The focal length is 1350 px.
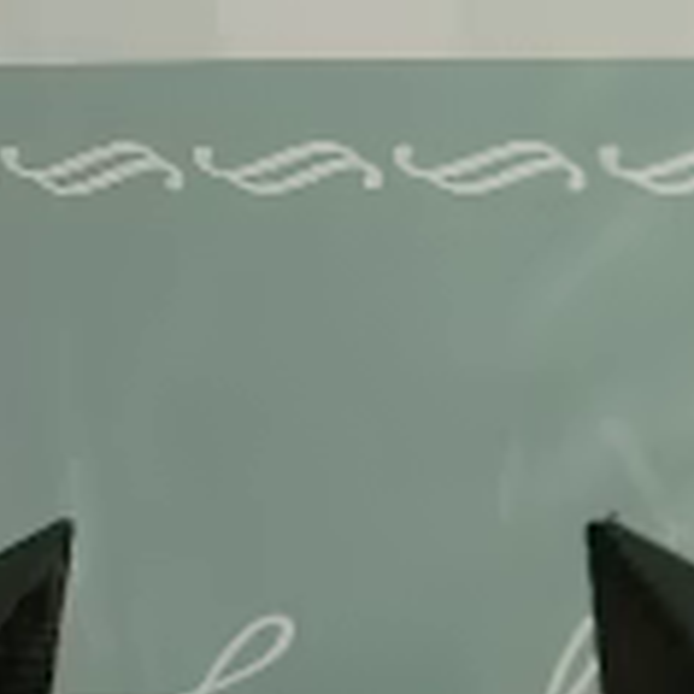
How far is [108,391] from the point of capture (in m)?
0.274

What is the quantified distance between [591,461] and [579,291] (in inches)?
1.44

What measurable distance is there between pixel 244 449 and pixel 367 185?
0.062 meters

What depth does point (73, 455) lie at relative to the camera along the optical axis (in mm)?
280

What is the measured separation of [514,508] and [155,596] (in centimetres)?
7.9

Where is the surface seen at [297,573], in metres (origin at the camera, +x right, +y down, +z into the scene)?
(-0.011, 0.048, 0.286)

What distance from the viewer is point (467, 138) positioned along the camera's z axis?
249mm

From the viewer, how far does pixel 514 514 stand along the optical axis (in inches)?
10.93

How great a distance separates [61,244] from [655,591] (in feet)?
0.463

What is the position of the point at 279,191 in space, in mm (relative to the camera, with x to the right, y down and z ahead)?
(-13, -30, 255)

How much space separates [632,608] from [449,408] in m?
0.095

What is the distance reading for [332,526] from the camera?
282 mm

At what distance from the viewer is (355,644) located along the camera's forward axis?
0.292 metres

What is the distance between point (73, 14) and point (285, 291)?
0.066 metres

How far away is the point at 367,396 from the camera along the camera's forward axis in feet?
0.887

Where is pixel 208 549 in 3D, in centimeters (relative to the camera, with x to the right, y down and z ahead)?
(-2.9, 4.3, 28.6)

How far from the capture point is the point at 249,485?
0.279 meters

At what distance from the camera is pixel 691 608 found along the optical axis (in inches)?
6.44
